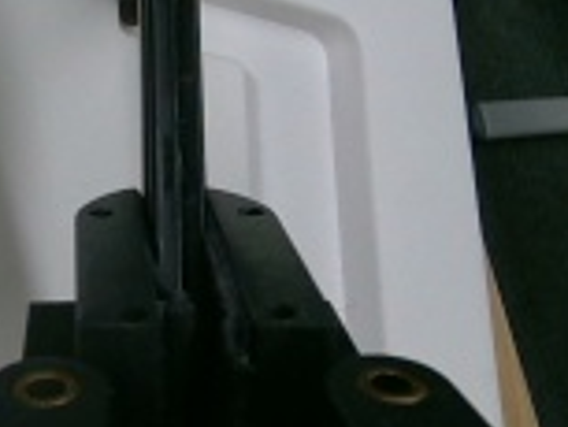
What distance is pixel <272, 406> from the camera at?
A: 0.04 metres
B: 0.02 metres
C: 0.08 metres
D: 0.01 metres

C

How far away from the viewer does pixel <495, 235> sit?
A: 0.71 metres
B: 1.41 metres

B

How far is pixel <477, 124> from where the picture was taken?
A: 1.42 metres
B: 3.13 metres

A

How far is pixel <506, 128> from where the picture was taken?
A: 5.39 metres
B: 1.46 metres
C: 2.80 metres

B

